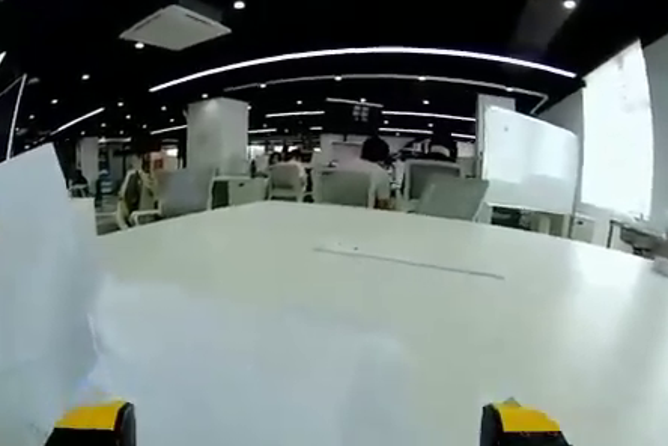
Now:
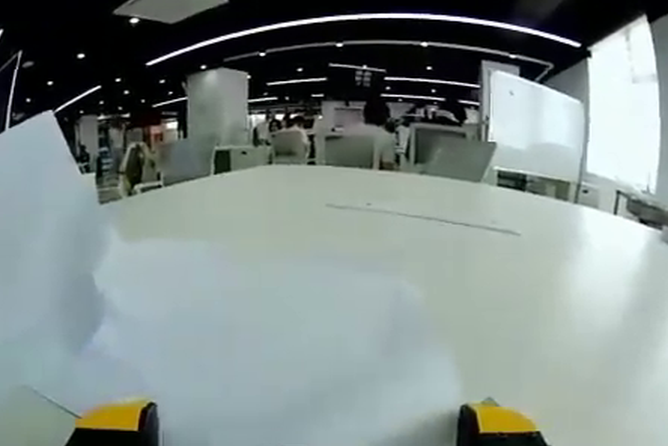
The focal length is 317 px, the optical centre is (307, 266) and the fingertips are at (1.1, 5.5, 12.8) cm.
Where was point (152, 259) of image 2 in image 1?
[140, 301]
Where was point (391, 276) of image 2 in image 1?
[378, 328]
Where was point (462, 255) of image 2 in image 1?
[453, 302]
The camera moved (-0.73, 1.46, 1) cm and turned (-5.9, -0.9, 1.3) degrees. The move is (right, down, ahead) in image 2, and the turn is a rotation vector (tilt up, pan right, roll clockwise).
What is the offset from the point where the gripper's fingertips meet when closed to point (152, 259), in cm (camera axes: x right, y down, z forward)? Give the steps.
In image 1: (140, 301)
Lens distortion: too large to triangulate
Depth ≈ 28.2 cm
Right of the camera ≈ -15.1 cm
Down from the camera ≈ -0.7 cm
From the fingertips = (right, down, depth) − fingertips = (-15.1, -0.7, 28.2) − (1.1, 5.5, 12.8) = (-16.2, -6.2, 15.4) cm
Between the fingers? no
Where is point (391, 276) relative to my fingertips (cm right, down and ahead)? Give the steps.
In image 1: (378, 328)
Lens distortion: too large to triangulate
Depth ≈ 25.1 cm
Right of the camera = (x − centre x) × depth ÷ focal length = (391 − 307) × 25.1 ÷ 317 = 6.7 cm
Down from the camera = (y − centre y) × depth ÷ focal length = (276 − 266) × 25.1 ÷ 317 = 0.8 cm
From the fingertips = (right, down, depth) − fingertips = (6.7, 0.8, 25.1) − (1.1, 5.5, 12.8) = (5.6, -4.7, 12.3) cm
Between the fingers? no
